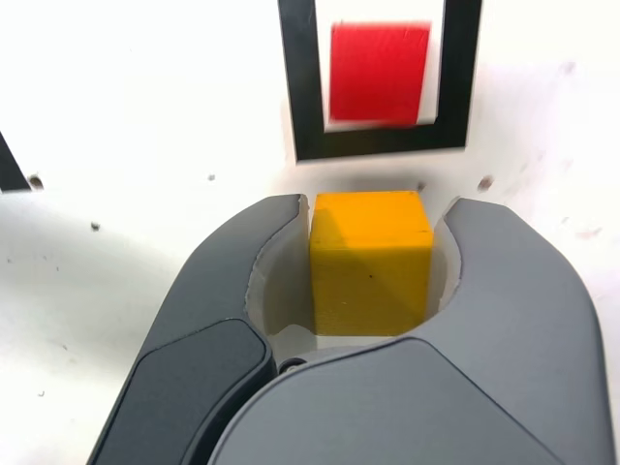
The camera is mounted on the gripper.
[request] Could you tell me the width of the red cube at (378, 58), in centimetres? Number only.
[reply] 3.9
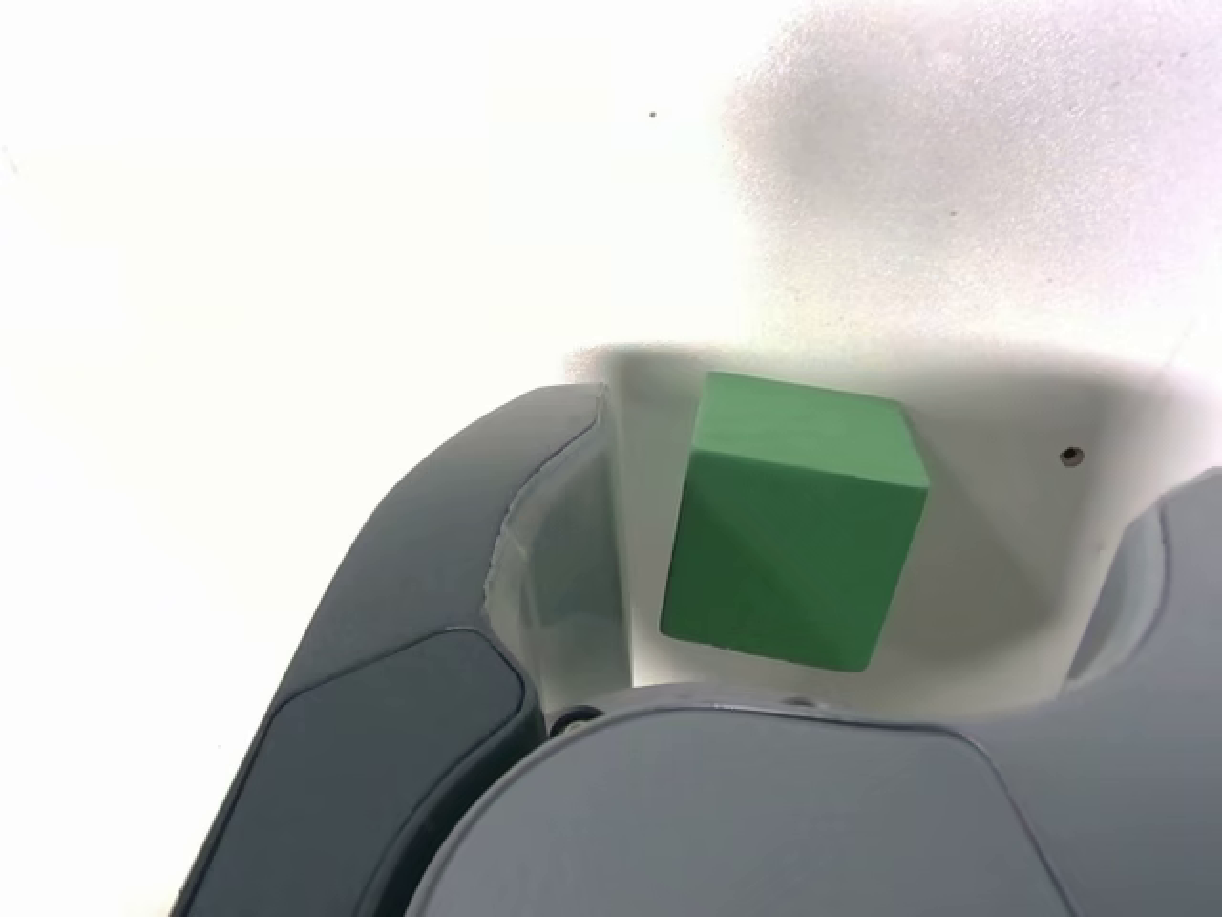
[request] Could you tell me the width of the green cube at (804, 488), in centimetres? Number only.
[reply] 3.6
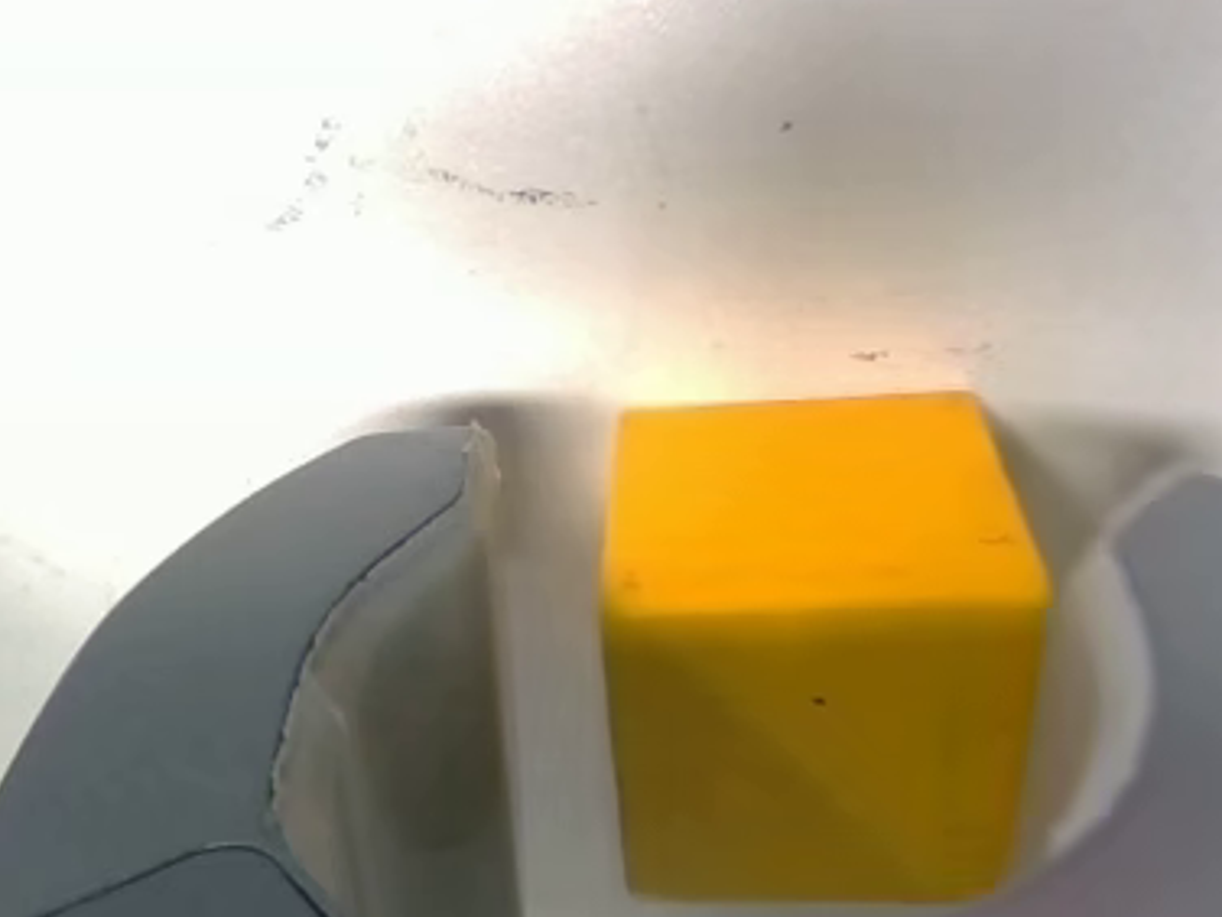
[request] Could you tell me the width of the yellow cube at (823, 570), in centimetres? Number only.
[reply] 3.8
